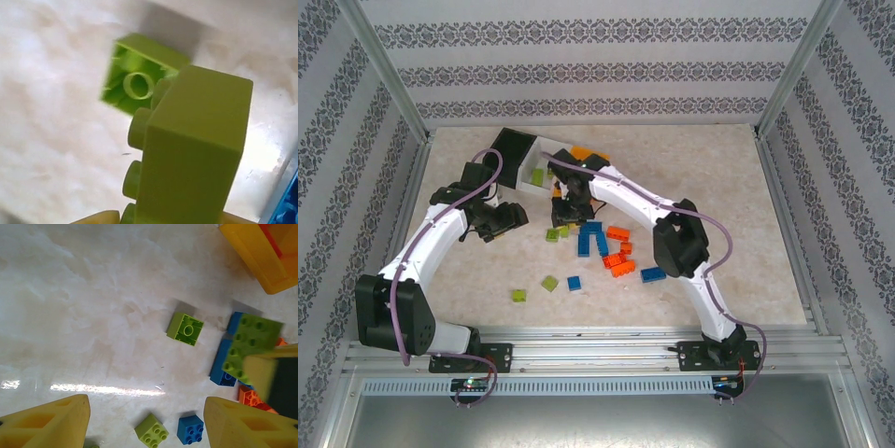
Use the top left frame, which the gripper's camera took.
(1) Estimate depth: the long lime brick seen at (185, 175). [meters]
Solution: approximately 0.066m
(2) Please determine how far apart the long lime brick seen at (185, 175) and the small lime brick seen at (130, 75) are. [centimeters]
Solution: approximately 8.6cm
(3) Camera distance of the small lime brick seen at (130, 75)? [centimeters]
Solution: approximately 14.5cm
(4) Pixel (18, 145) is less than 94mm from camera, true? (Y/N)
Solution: N
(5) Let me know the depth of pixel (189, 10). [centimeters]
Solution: approximately 14.5cm
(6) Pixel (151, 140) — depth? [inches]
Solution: approximately 2.6in
